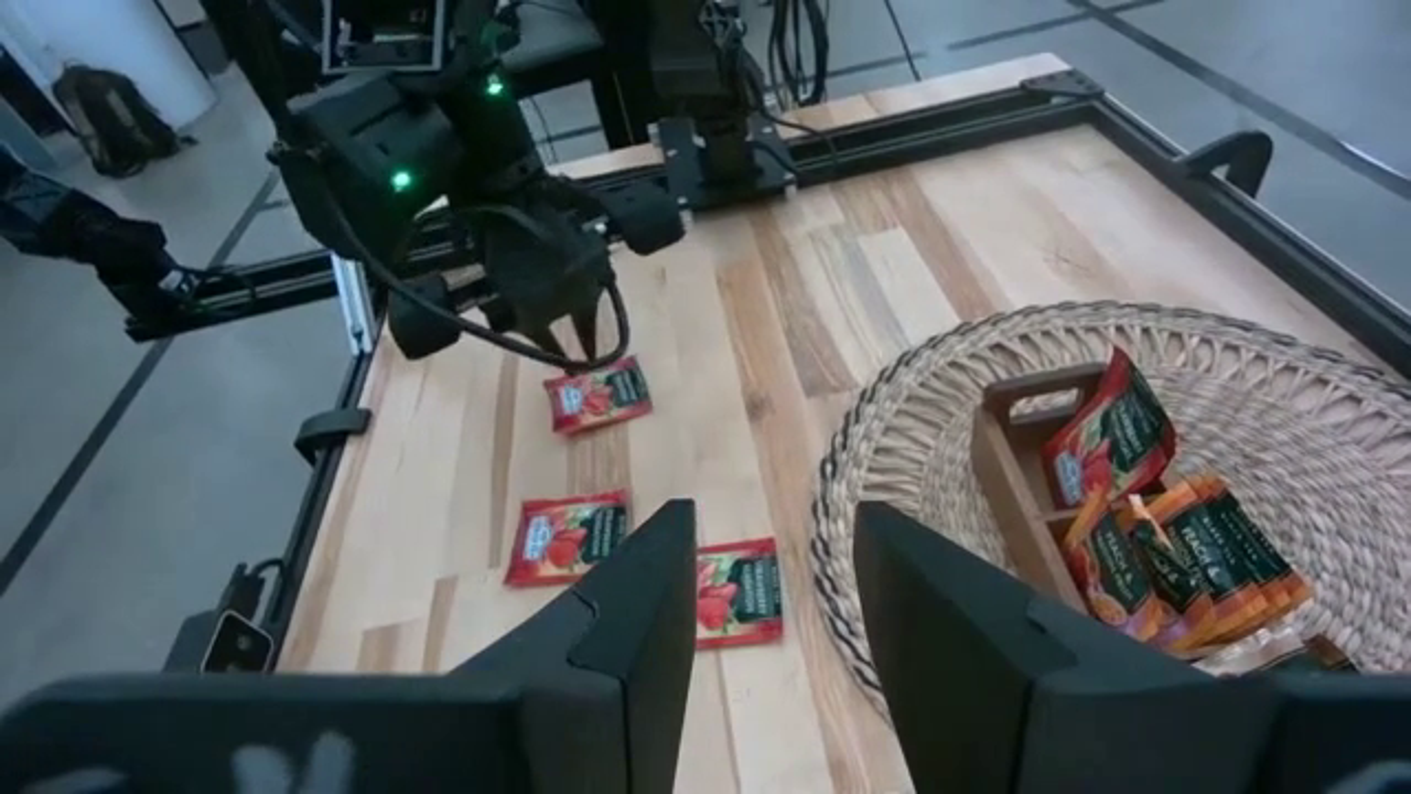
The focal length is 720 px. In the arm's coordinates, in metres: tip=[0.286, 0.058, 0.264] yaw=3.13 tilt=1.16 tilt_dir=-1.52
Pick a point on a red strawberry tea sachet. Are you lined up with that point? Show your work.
Red strawberry tea sachet: pixel (737, 565)
Going straight down, the gripper lands: below the picture
Gap right in the picture ≈ -0.036 m
Gap up in the picture ≈ 0.171 m
Picture right, in the arm's axes = (cos(yaw), sin(yaw)) = (cos(3.13), sin(3.13)) = (-1.000, 0.012)
Picture up, in the arm's axes = (-sin(yaw), cos(yaw)) = (-0.012, -1.000)
Move = gap right * picture right + gap up * picture up = -0.036 * (-1.000, 0.012) + 0.171 * (-0.012, -1.000) = (0.034, -0.171) m
Target = tip + move = (0.286, 0.058) + (0.034, -0.171) = (0.320, -0.113) m
Length of the move = sqrt(0.034^2 + (-0.171)^2) = 0.174 m
Lined up (within 0.02 m)? 0.174 >= 0.02, so no
